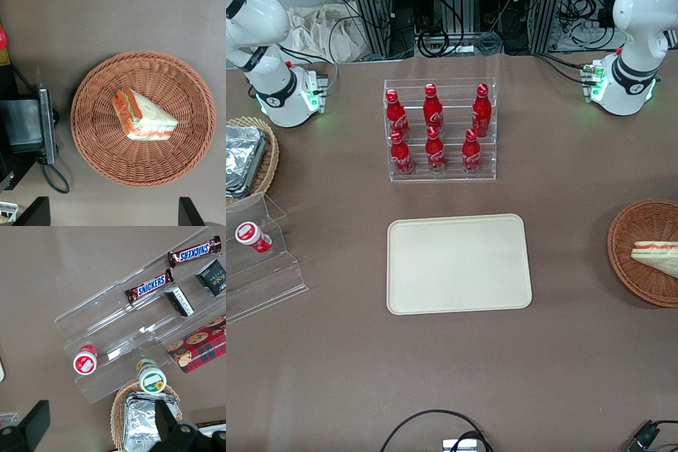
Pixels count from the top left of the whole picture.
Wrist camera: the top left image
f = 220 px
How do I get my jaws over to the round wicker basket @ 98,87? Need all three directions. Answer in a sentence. It's 2.2 inches left, 3.5 inches up and 12.0 inches forward.
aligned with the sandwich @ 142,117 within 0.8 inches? no
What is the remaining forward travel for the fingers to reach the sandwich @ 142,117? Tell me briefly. Approx. 7.9 inches.
